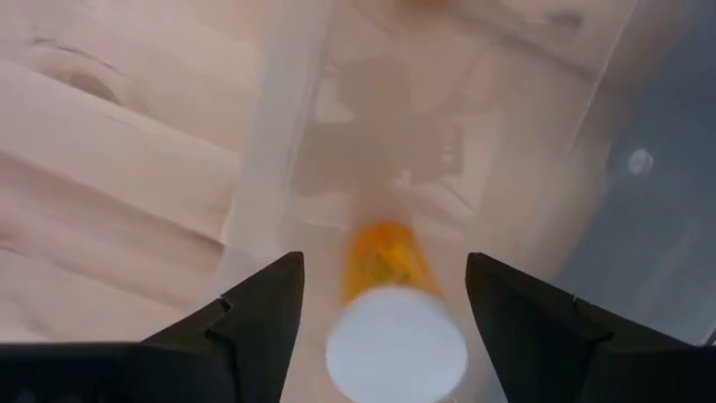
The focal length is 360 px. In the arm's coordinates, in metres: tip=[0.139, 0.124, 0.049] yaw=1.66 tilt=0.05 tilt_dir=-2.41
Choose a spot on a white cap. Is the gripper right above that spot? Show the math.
White cap: pixel (396, 352)
Where the gripper would land: (392, 266)
Gap right in the image ≈ 0.002 m
Gap up in the image ≈ -0.024 m
Image right, in the arm's axes = (cos(yaw), sin(yaw)) = (cos(1.66), sin(1.66)) = (-0.089, 0.996)
Image up, in the arm's axes = (-sin(yaw), cos(yaw)) = (-0.996, -0.089)
Move = gap right × image right + gap up × image up = 0.002 × (-0.089, 0.996) + (-0.024) × (-0.996, -0.089) = (0.024, 0.004) m
Target = tip + move = (0.139, 0.124) + (0.024, 0.004) = (0.163, 0.128) m
Distance to move = √(0.024² + 0.004²) = 0.024 m
Lined up (within 0.02 m)? 0.024 ≥ 0.02, so no
